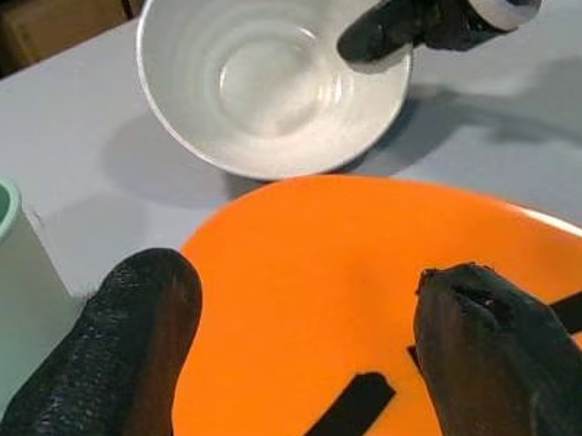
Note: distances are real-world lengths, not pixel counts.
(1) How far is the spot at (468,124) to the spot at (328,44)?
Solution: About 103 mm.
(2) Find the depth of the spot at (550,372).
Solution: About 67 mm.
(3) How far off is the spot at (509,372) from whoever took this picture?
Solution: About 70 mm.
